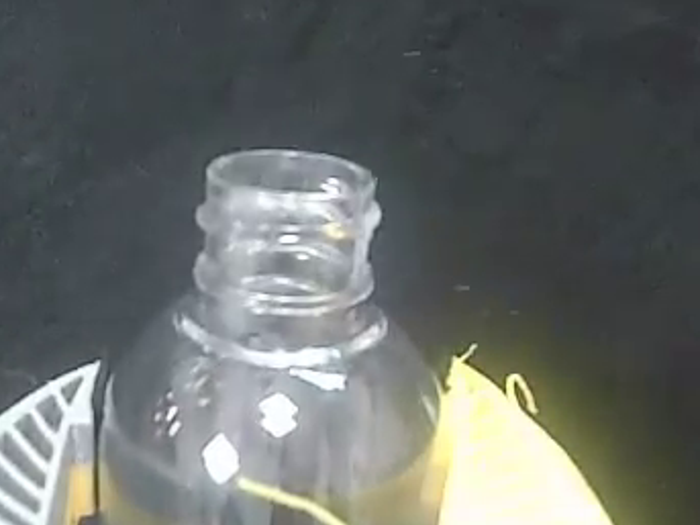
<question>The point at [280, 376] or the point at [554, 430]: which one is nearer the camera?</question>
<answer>The point at [280, 376].</answer>
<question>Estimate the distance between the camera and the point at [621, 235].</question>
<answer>~7.8 inches.</answer>
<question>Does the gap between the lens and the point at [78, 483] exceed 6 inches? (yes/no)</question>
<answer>No.</answer>
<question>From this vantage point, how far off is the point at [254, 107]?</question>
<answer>~7.9 inches.</answer>
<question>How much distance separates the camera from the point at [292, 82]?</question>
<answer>~7.9 inches.</answer>
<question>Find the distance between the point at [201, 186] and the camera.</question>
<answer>~8.0 inches.</answer>
